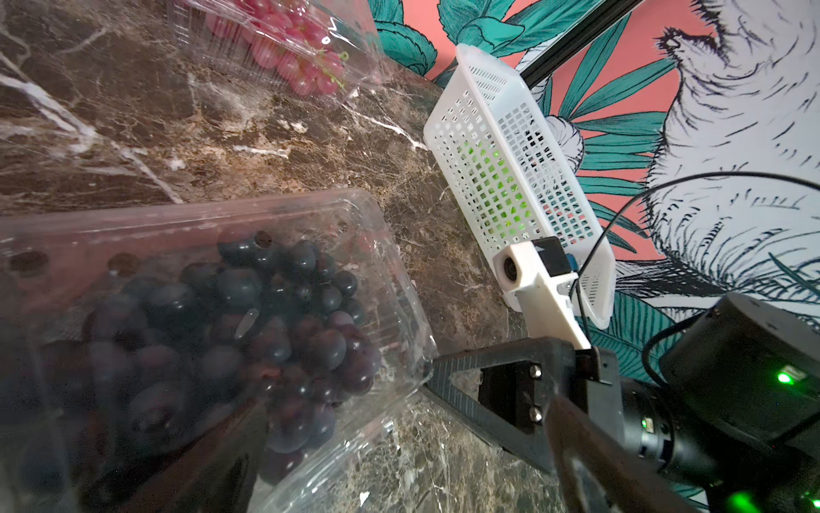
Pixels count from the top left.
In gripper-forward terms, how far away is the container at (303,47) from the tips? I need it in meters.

around 0.203 meters

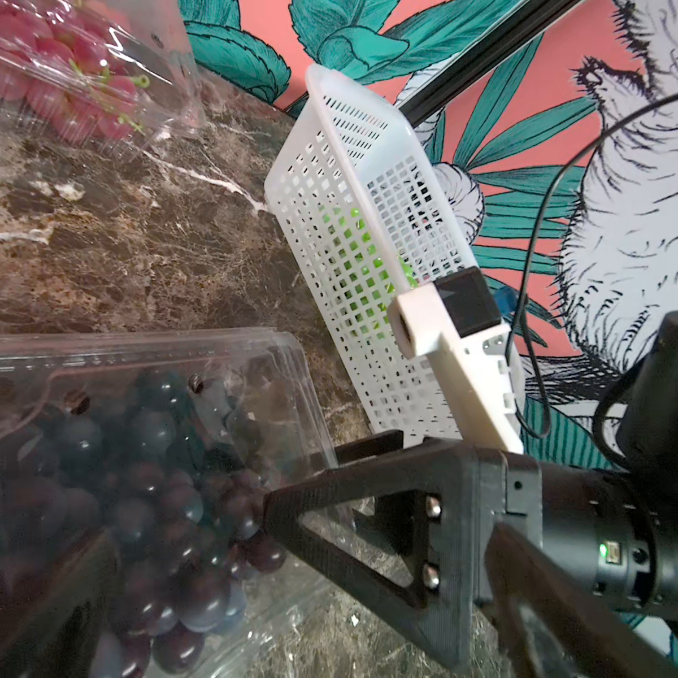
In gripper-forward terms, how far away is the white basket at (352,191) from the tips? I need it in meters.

around 0.245 meters

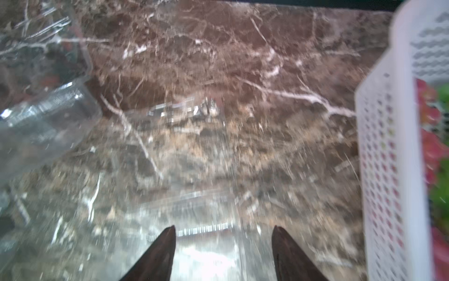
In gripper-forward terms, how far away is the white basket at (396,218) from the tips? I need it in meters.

around 0.049 meters

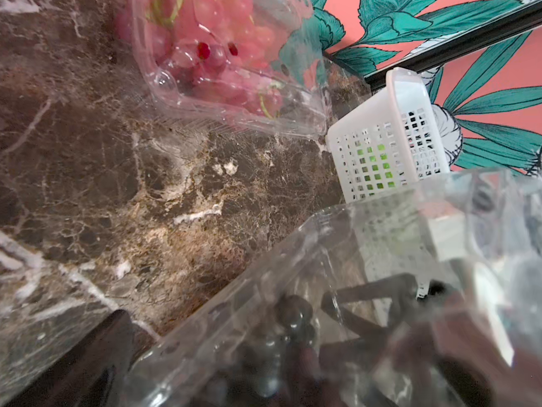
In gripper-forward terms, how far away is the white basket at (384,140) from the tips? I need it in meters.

around 0.232 meters

